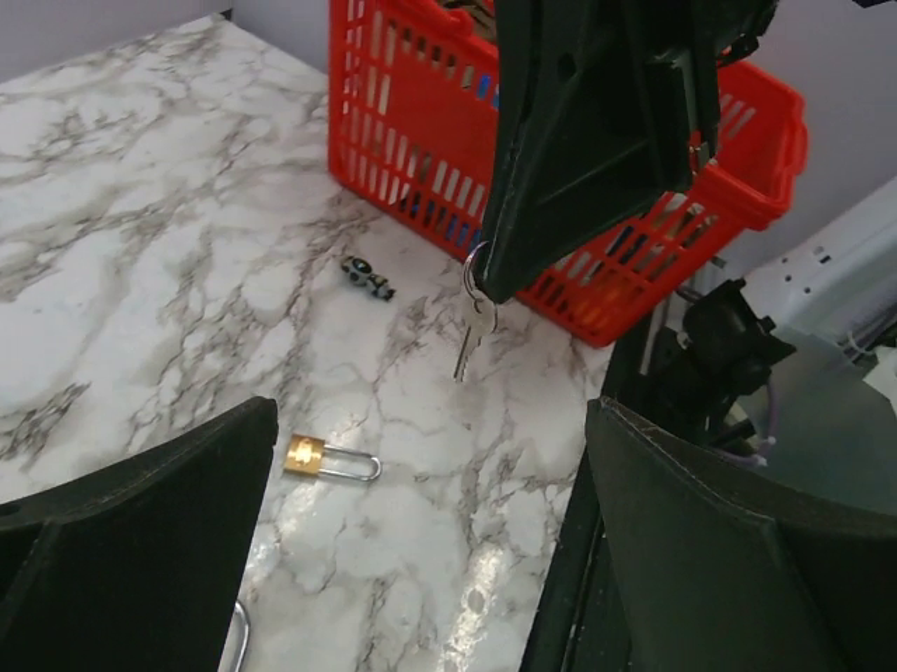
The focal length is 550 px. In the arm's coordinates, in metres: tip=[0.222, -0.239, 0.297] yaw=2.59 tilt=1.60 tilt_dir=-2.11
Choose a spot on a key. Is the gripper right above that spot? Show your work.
Key: pixel (481, 315)
Going straight down, the gripper lands at: (313, 651)
Gap right in the image ≈ 0.026 m
Gap up in the image ≈ 0.068 m
Image right, in the arm's axes = (cos(yaw), sin(yaw)) = (cos(2.59), sin(2.59)) = (-0.852, 0.524)
Image up, in the arm's axes = (-sin(yaw), cos(yaw)) = (-0.524, -0.852)
Move = gap right * image right + gap up * image up = 0.026 * (-0.852, 0.524) + 0.068 * (-0.524, -0.852) = (-0.058, -0.044) m
Target = tip + move = (0.222, -0.239) + (-0.058, -0.044) = (0.164, -0.283) m
Length of the move = sqrt((-0.058)^2 + (-0.044)^2) = 0.073 m
Lined up (within 0.02 m)? 0.073 >= 0.02, so no
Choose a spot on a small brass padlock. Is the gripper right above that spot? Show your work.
Small brass padlock: pixel (306, 454)
Going straight down, the gripper lands at: (313, 651)
Gap right in the image ≈ -0.029 m
Gap up in the image ≈ 0.129 m
Image right, in the arm's axes = (cos(yaw), sin(yaw)) = (cos(2.59), sin(2.59)) = (-0.852, 0.524)
Image up, in the arm's axes = (-sin(yaw), cos(yaw)) = (-0.524, -0.852)
Move = gap right * image right + gap up * image up = -0.029 * (-0.852, 0.524) + 0.129 * (-0.524, -0.852) = (-0.043, -0.125) m
Target = tip + move = (0.222, -0.239) + (-0.043, -0.125) = (0.179, -0.364) m
Length of the move = sqrt((-0.043)^2 + (-0.125)^2) = 0.132 m
Lined up (within 0.02 m)? 0.132 >= 0.02, so no
